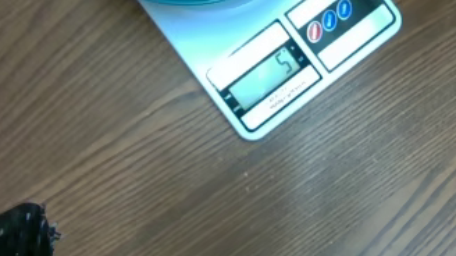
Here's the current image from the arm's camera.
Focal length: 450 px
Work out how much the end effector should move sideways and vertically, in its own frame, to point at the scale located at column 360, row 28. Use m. The gripper should go 0.067 metres to the right and 0.051 metres down.
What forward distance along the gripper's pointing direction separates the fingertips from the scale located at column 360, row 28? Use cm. 25.2 centimetres more.
